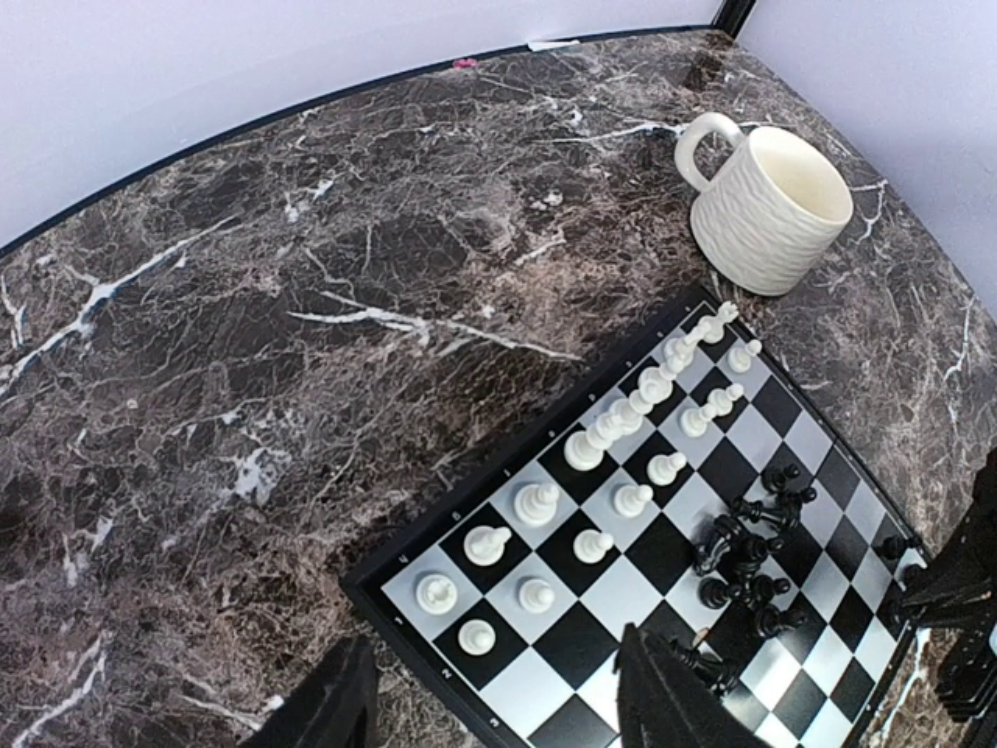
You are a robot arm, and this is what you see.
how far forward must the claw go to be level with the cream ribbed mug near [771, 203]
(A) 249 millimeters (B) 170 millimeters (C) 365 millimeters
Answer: A
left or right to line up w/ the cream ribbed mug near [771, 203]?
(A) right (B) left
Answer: A
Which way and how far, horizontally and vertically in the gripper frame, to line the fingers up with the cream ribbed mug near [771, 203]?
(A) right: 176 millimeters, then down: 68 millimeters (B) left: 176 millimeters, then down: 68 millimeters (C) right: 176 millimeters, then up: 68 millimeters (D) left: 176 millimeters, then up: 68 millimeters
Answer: C
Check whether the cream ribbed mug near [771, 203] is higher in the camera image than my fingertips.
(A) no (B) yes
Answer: B
